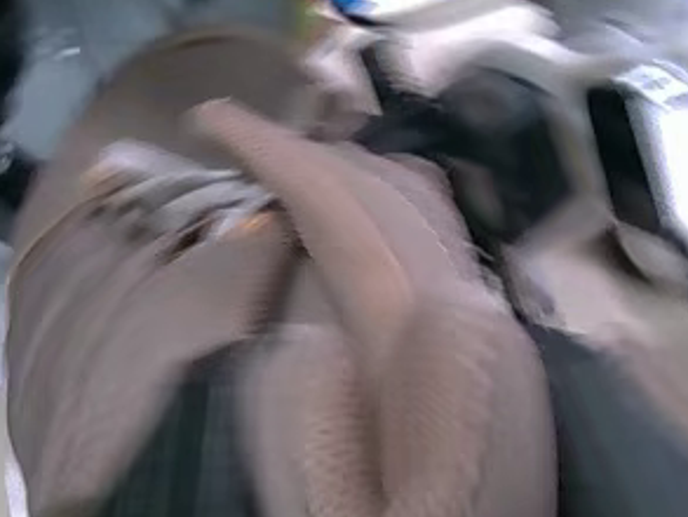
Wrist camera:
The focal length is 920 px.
Input: how far away is the surface at <332, 391> from the camera in this shot
Use inches. Digits only.
Output: 2.8
Input: Say which is more distant from the camera: the surface at <447, 217> or the surface at <599, 156>.
Output: surface at <599, 156>
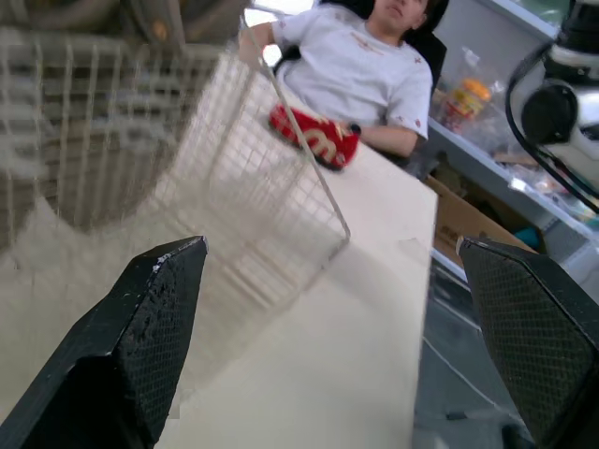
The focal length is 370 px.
Input: how far away is the surface at <176, 21> from the camera in this shot
Use inches. Digits only.
Output: 7.2
Input: Say which is more distant from the camera: the surface at <522, 321> or the surface at <377, 415>.
Output: surface at <377, 415>
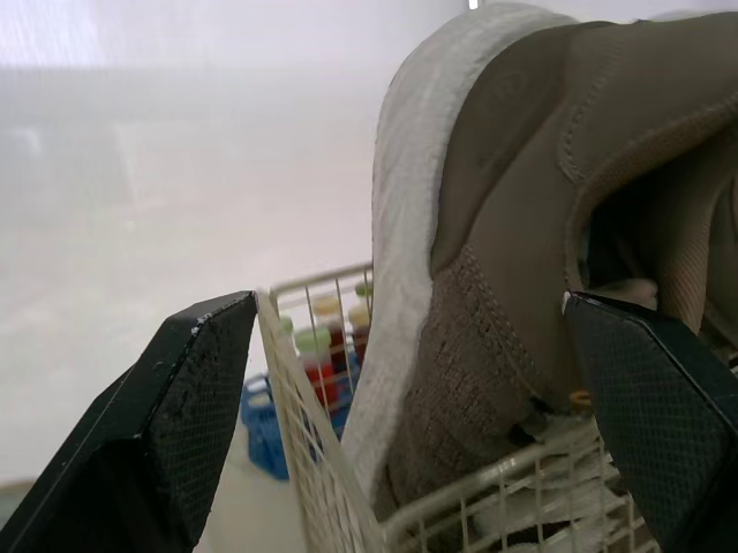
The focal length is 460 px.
Input: how far away is the surface at <534, 86> from the camera in this shot
Use inches. Digits only.
Output: 4.6
Input: Say which is more distant from the camera: the surface at <637, 326> or the surface at <556, 430>.
Output: surface at <556, 430>
